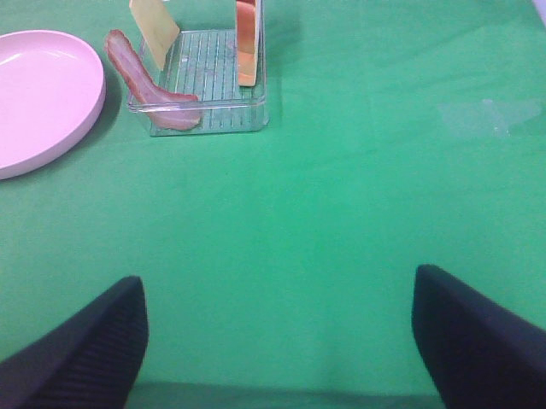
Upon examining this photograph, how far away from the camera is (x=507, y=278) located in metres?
0.339

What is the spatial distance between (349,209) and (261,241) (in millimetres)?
84

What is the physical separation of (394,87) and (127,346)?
41.7cm

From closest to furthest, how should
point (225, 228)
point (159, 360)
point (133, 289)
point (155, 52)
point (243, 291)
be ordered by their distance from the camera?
point (133, 289), point (159, 360), point (243, 291), point (225, 228), point (155, 52)

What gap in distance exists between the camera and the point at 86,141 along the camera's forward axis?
17.13 inches

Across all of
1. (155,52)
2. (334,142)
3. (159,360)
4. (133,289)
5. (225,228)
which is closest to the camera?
(133,289)

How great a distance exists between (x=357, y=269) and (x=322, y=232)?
0.043 metres

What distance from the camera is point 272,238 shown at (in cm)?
36.7

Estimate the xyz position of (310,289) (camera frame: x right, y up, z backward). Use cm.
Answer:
(3.0, -6.8, -34.2)

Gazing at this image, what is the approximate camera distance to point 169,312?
33.8 centimetres

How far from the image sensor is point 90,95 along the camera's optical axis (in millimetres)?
458

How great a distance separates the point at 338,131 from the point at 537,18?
29.8cm

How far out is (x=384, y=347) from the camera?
317 millimetres

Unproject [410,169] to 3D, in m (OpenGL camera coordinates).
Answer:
(0.128, 0.033, -0.398)

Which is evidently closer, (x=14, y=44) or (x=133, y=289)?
(x=133, y=289)

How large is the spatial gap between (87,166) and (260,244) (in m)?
0.192

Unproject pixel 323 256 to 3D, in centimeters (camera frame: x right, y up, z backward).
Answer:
(4.2, -4.3, -35.6)

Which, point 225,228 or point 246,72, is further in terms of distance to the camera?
point 246,72

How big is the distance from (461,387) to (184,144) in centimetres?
36.9

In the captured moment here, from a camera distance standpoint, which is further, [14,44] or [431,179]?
[14,44]

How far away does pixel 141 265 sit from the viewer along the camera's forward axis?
0.360m

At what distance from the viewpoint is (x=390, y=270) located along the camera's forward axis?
34.8 cm

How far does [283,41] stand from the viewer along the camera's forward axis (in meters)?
0.504
